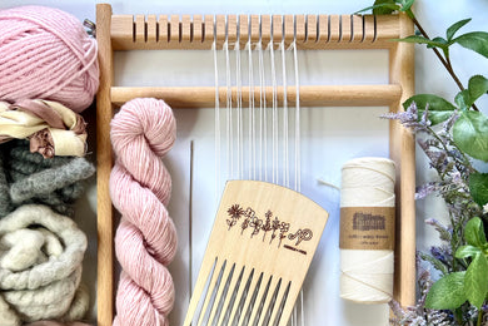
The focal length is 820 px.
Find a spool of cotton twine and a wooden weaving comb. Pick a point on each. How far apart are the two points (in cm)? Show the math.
Spool of cotton twine: pixel (367, 231), depth ≈ 70.8 cm
Wooden weaving comb: pixel (254, 266), depth ≈ 71.7 cm
Gap in the image plane ≈ 10.1 cm
Depth gap = 71.7 - 70.8 = 0.9 cm
Total distance = √(gap in the image plane² + depth gap²) = √(10.1² + 0.9²) = 10.1 cm
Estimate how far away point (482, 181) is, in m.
0.683
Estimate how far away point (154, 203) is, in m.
0.688
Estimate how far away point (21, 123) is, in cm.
66.0
